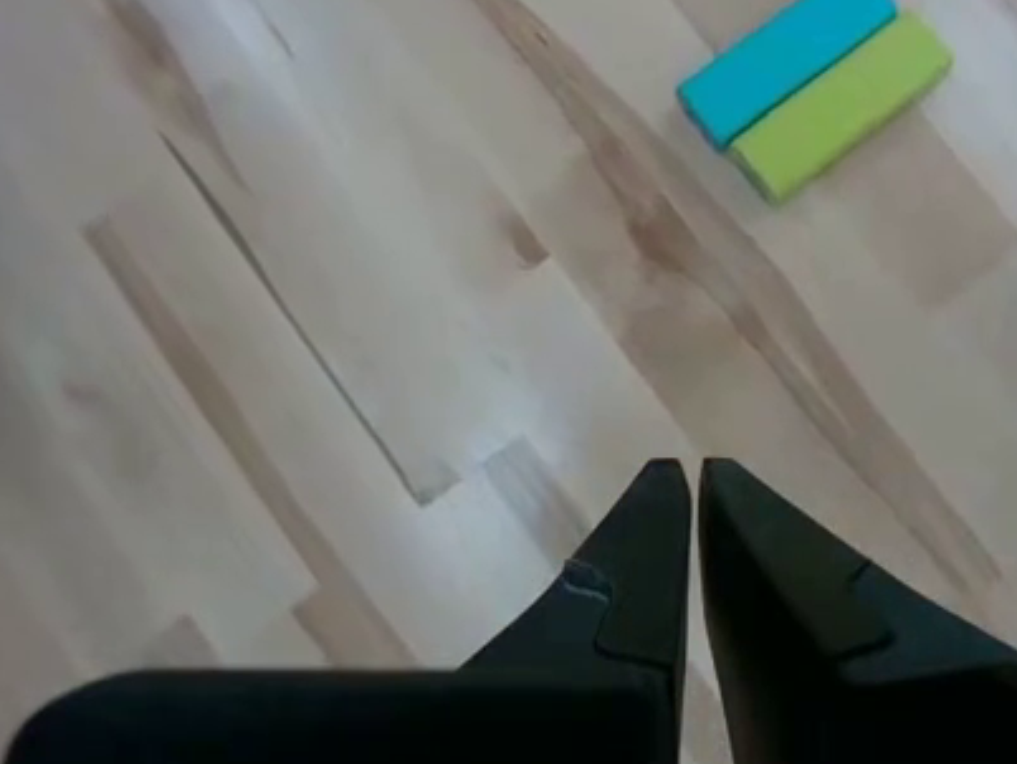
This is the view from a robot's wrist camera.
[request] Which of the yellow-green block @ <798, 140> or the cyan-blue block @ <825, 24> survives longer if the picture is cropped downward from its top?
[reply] the yellow-green block
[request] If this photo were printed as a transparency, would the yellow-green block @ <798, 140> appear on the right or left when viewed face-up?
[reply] right
